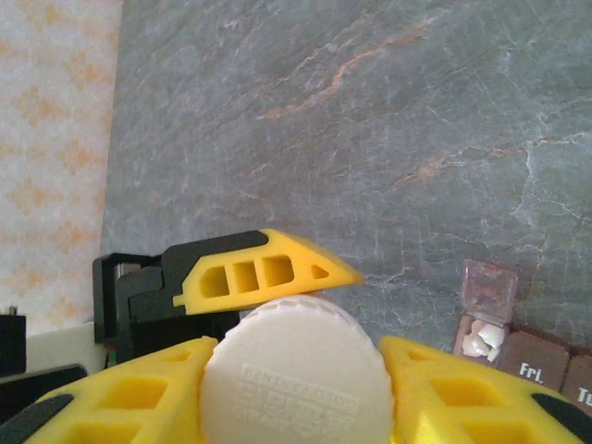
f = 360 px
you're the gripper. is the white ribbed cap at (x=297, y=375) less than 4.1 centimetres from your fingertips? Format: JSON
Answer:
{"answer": true}
